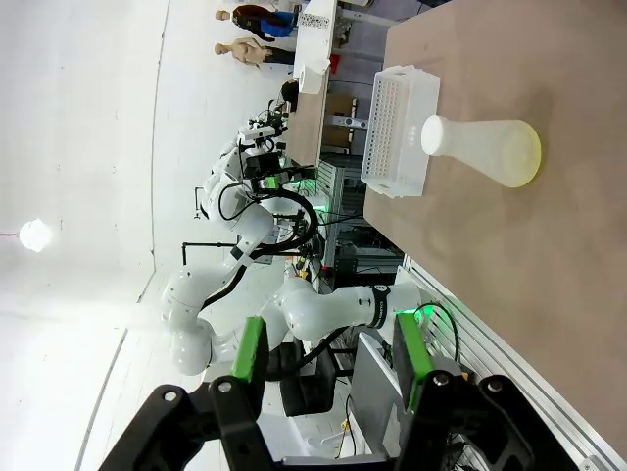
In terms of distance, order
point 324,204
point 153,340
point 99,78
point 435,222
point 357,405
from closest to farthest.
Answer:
point 435,222, point 357,405, point 324,204, point 153,340, point 99,78

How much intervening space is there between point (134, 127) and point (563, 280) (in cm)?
516.0

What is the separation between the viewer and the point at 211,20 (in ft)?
13.64

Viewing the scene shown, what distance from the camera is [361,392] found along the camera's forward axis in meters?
1.23

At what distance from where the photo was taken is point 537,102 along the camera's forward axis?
42.9cm

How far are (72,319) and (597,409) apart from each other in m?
4.75

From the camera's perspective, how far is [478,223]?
57.6cm

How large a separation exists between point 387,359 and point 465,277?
0.60 meters

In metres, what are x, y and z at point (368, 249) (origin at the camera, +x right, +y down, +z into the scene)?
(0.355, 0.066, 2.382)

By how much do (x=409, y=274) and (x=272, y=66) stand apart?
4446 mm

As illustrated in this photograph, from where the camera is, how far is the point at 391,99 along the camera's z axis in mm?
841

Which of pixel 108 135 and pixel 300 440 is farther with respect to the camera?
pixel 108 135

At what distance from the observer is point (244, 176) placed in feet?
2.56

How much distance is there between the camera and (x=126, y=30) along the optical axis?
152.86 inches

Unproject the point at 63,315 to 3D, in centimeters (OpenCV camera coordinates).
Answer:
(-316.7, 94.5, 360.1)

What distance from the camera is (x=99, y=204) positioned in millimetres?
4537

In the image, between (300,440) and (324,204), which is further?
(324,204)
